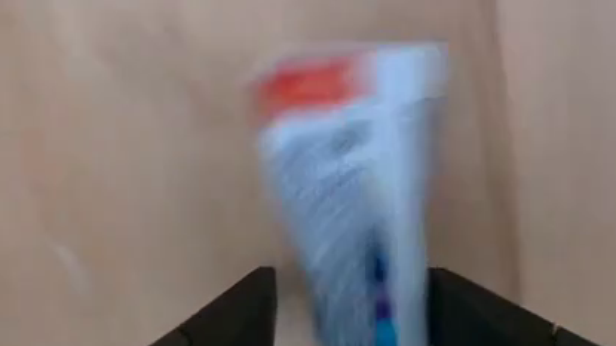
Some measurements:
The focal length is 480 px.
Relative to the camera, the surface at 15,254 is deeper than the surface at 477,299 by 2 cm.
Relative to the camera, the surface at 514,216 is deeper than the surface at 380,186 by 3 cm.
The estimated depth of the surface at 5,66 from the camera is 10 cm.
